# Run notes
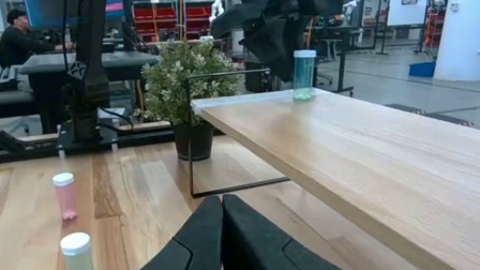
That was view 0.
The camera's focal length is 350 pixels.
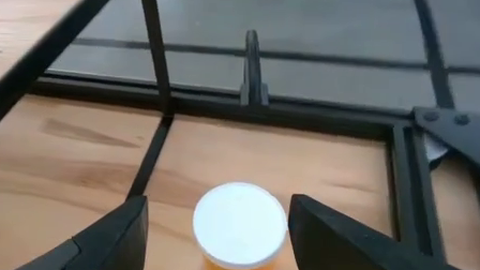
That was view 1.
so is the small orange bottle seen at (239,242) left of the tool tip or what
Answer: nope
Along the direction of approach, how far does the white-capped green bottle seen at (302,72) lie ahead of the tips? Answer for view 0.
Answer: 35.2 centimetres
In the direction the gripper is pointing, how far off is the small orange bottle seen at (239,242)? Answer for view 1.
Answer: 4.4 centimetres
